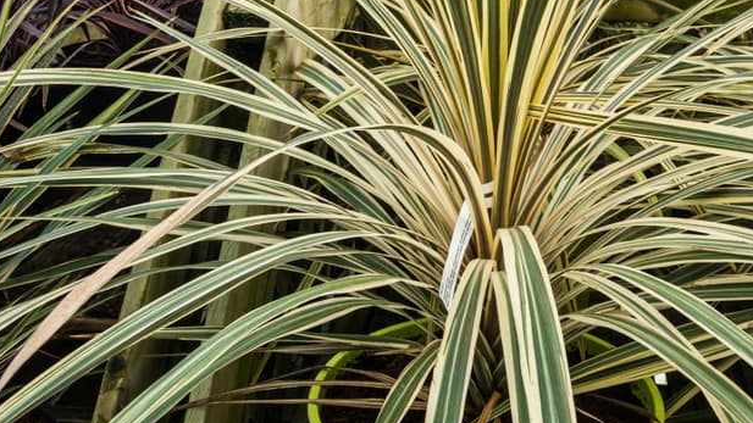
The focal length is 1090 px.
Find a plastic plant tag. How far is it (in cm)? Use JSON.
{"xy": [460, 246], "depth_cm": 71.9}
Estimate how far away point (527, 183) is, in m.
0.885
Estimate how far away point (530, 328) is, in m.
0.694
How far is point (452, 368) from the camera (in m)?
0.696
